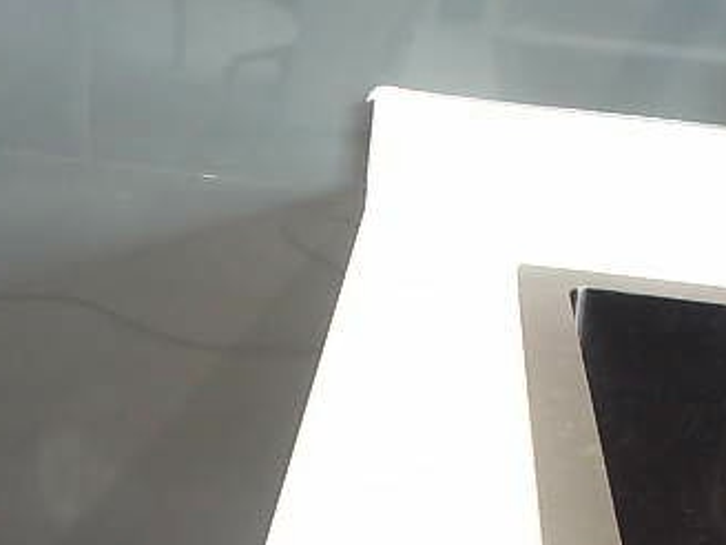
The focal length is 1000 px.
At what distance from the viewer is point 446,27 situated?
1.958 ft

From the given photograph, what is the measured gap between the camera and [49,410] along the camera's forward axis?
2.343ft

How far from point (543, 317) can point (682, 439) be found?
12.0cm

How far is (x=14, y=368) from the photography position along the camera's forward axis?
703 mm

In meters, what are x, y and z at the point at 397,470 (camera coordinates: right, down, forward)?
(0.011, 0.063, 0.317)

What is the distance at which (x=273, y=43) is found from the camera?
1.991 feet

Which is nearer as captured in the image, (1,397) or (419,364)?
(419,364)

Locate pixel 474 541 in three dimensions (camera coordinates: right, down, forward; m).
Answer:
(0.033, 0.078, 0.287)

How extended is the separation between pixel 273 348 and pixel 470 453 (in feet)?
1.18

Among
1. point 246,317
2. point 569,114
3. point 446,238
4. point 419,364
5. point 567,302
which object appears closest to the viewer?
point 419,364

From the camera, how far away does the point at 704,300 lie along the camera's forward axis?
480 mm

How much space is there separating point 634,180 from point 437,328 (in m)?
0.24

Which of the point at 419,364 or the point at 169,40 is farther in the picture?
the point at 169,40

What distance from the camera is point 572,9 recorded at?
1.925 feet

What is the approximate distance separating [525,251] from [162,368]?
11.26 inches

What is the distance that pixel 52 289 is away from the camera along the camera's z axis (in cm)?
67.8

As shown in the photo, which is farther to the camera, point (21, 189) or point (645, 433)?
point (21, 189)

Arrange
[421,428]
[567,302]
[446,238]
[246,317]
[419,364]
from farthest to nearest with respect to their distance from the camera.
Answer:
[246,317] > [446,238] > [567,302] > [419,364] > [421,428]

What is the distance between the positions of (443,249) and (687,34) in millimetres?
199

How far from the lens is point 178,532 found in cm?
74.5

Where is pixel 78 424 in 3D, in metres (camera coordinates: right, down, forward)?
(-0.203, 0.109, 0.716)

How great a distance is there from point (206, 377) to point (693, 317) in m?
0.34

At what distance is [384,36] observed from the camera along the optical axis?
60.1 centimetres
